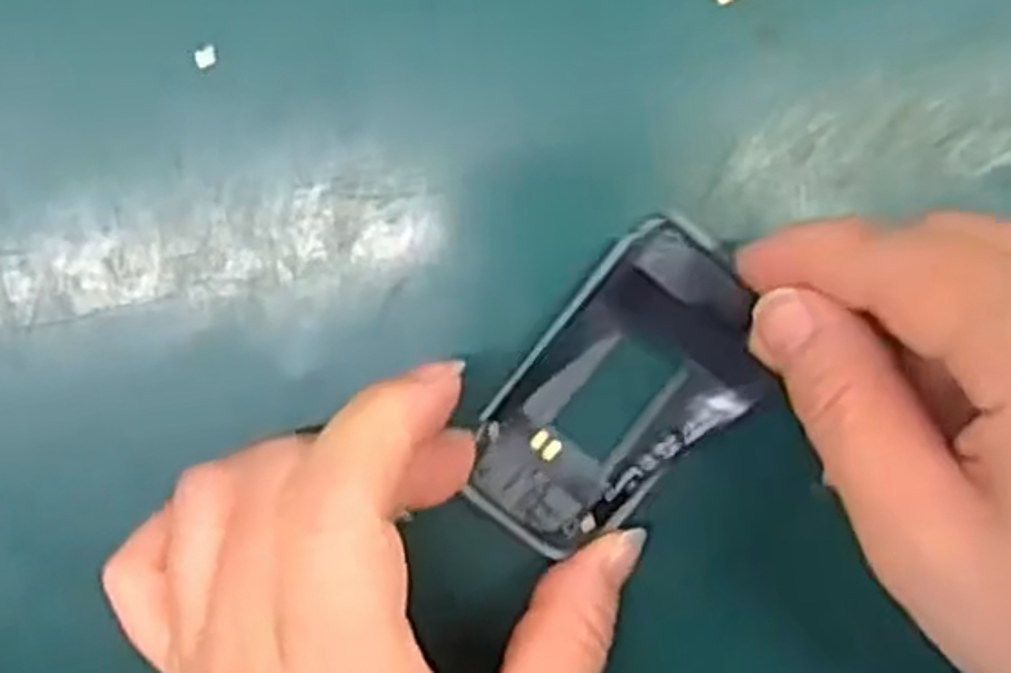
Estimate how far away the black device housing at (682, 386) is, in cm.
26.5
